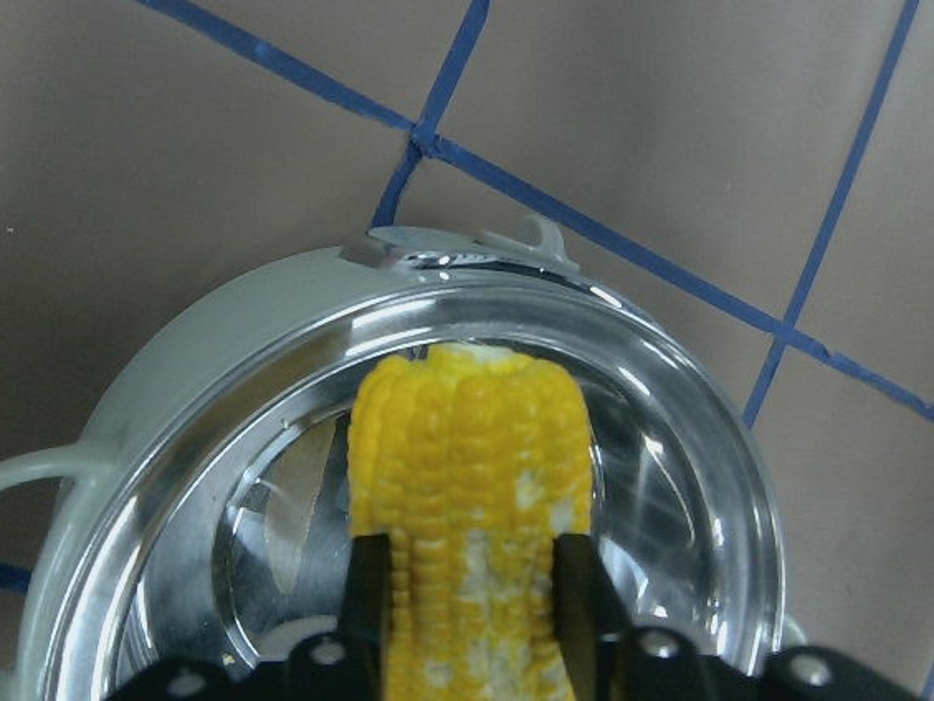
The distance separating the corn at pixel [468, 437] from the fingertips is 3.0 centimeters.
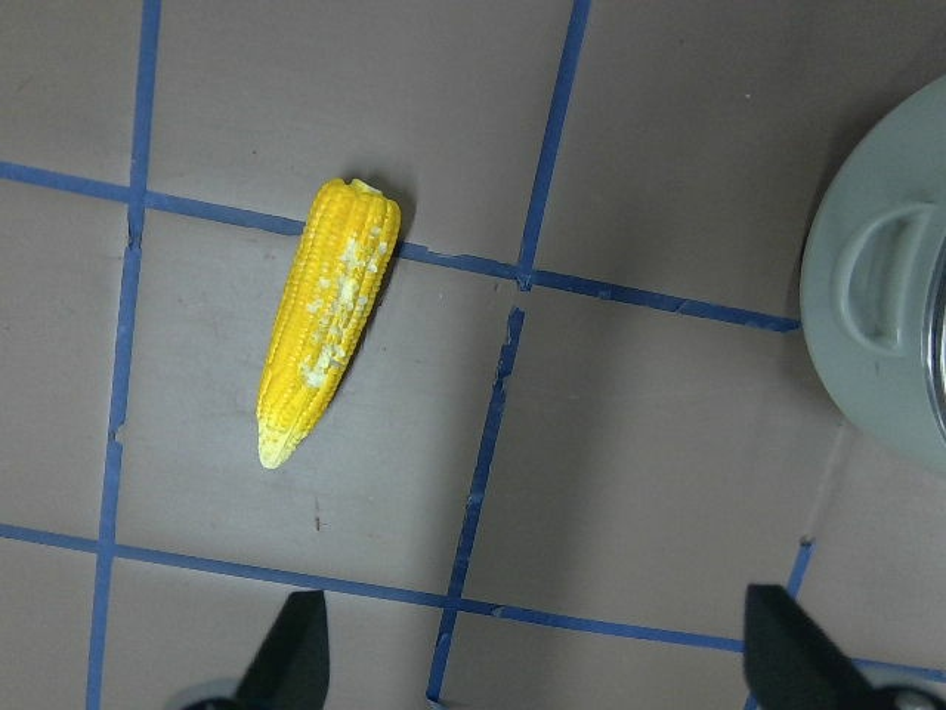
The distance separating the corn at pixel [349, 235] from the fingertips is 26.1 centimeters.
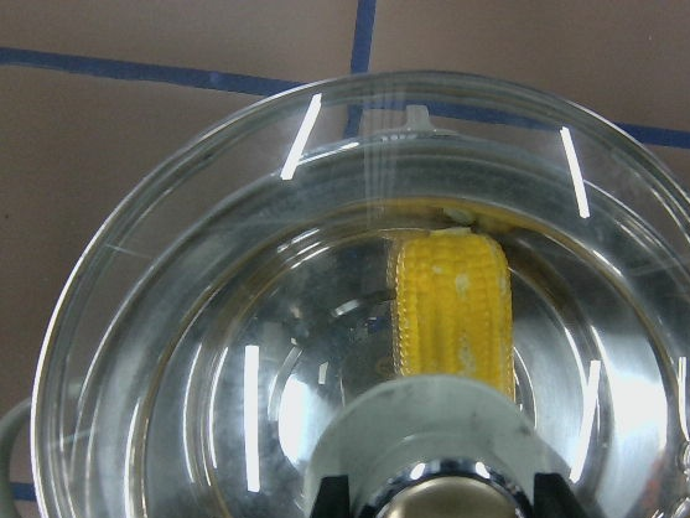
The distance separating the lid at pixel [221, 321] from the fingertips is 9.9 centimeters.
